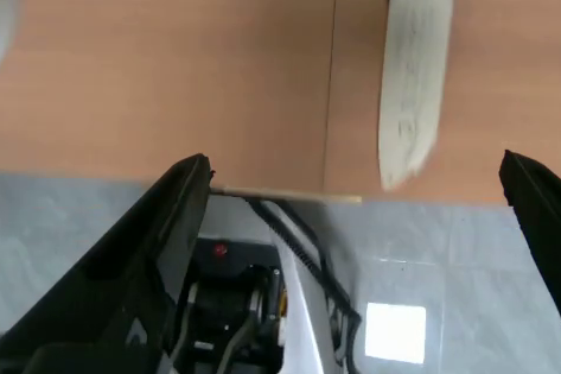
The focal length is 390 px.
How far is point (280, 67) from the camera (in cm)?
29.2
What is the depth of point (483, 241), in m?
0.958
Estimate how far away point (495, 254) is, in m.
0.961
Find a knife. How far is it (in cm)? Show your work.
Pixel: (413, 67)
Opposite edges: (383, 72), (443, 77)
Apparent span = √((443 − 383)² + (77 − 72)²) = 60 px
Actual span ≈ 3.9 cm
Distance = focal length × actual span / apparent span = 390 × 3.9 / 60 = 25.4 cm
